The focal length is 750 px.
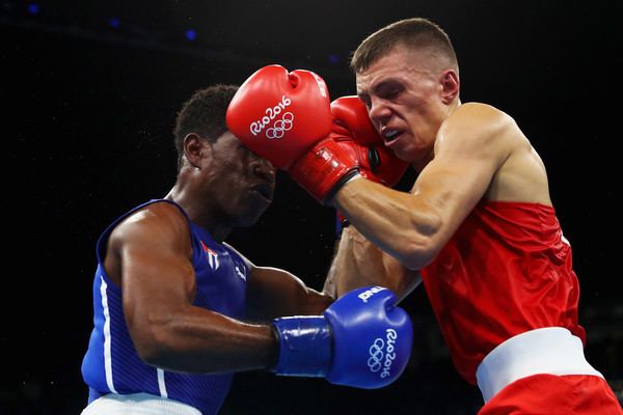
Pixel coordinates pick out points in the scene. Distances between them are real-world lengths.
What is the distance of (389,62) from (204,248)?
88 centimetres

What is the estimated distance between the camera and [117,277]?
230 centimetres

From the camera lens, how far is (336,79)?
27.4 feet

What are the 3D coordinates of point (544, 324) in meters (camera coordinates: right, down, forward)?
(0.66, 0.33, 2.13)

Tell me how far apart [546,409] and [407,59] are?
1.21 m

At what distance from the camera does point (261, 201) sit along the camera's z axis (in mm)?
2732

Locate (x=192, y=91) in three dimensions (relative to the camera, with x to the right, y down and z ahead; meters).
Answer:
(-1.26, -1.22, 7.91)

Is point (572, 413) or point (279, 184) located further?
point (279, 184)

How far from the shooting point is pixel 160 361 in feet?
6.71

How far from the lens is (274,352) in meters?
2.11

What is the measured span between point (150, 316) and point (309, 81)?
932mm

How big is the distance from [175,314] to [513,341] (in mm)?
945

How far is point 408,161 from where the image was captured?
8.71 ft

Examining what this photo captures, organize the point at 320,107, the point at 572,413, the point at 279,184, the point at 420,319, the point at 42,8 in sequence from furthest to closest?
the point at 420,319
the point at 279,184
the point at 42,8
the point at 320,107
the point at 572,413

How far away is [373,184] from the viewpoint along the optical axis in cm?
221

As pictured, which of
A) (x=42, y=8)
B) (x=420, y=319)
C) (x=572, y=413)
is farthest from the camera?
(x=420, y=319)

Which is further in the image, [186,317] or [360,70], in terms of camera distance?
[360,70]

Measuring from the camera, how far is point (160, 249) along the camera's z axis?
219cm

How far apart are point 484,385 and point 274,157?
3.04 ft

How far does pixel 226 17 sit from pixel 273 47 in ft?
2.14

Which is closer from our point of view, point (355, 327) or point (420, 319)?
point (355, 327)

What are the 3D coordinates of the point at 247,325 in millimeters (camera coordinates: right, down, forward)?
(-182, 335, 2129)

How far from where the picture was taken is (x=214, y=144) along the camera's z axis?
2.74 m
